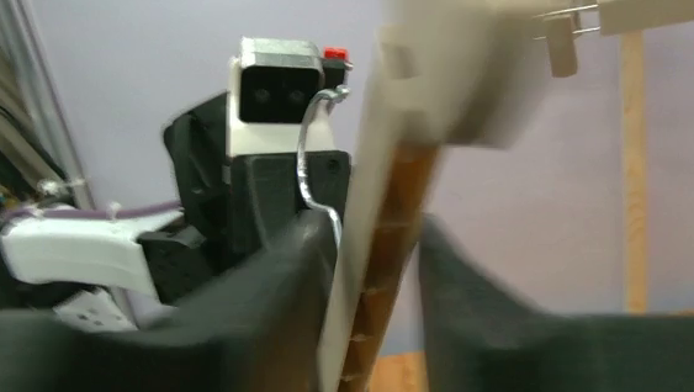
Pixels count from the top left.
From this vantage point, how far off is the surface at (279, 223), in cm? Maybe 25.8 cm.
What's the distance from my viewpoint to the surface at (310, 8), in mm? Estimated at 660 mm.
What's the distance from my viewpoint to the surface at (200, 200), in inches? The surface at (200, 200) sits about 14.2 in away.
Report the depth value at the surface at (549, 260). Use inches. Somewhere near 30.2 in.
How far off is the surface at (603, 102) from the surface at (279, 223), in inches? It's about 22.7 in.
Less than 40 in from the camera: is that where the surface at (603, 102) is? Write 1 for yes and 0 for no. 1
